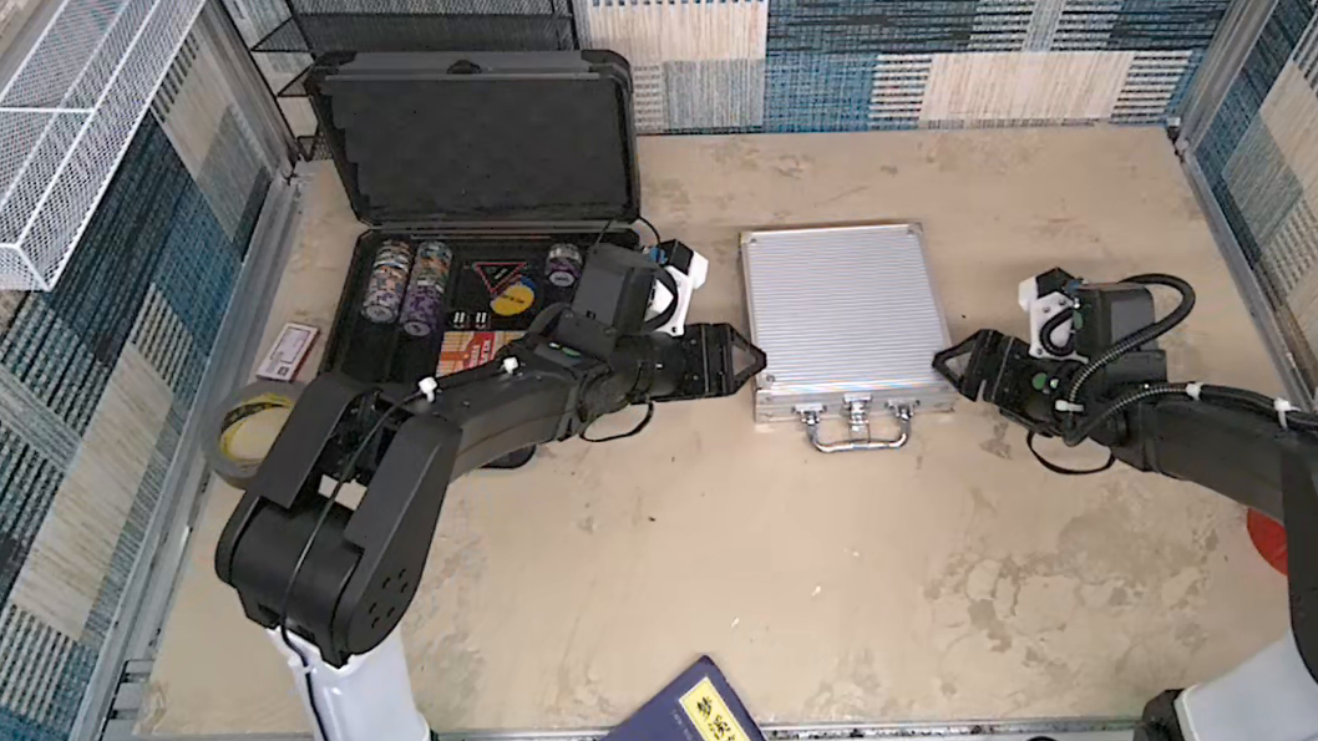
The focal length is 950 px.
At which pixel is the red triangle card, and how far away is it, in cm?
(496, 274), 107.5 cm
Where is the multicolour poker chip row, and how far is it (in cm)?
(406, 278), 105.3 cm
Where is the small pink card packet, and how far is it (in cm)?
(290, 346), 103.2 cm
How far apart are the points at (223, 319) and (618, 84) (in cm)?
57.5
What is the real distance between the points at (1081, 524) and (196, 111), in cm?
104.0
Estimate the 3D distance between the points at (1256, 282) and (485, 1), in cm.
97.8
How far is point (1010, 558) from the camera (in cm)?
88.4
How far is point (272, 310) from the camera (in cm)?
108.7
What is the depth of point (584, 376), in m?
0.702
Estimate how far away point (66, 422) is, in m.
0.842
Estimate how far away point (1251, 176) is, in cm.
114.6
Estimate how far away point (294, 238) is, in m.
1.154
